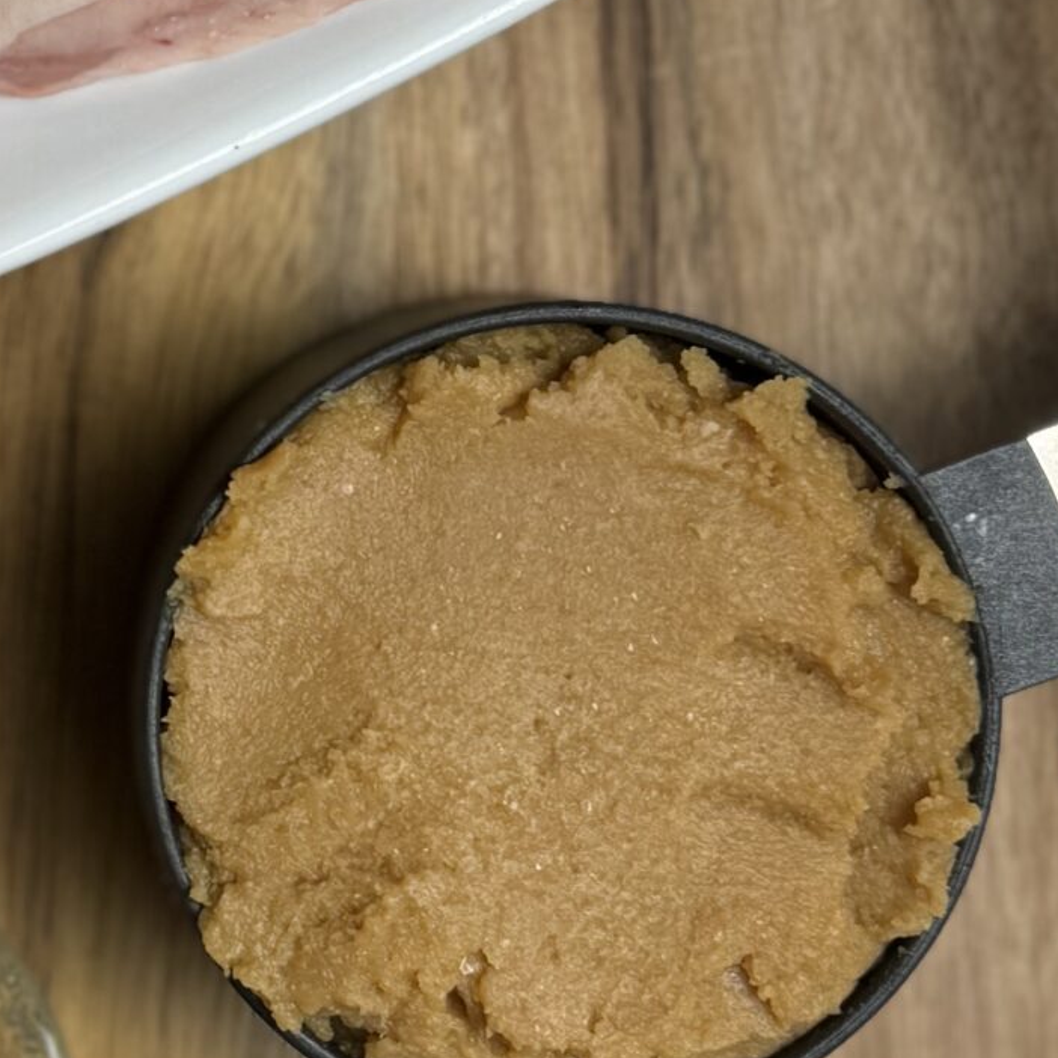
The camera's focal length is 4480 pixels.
Give me the depth of the spot at pixel (567, 933).
A) 246.3 cm
B) 39.6 cm
C) 133.9 cm
D) 72.8 cm
-> B)
For the log: distance between the spot at pixel (0, 50) and the spot at pixel (567, 933)?
A) 17.1 cm
B) 5.0 cm
C) 9.3 cm
-> C)
Distance between the light brown paste seen at (567, 722) and the spot at pixel (642, 614) please
-> 1.2 cm
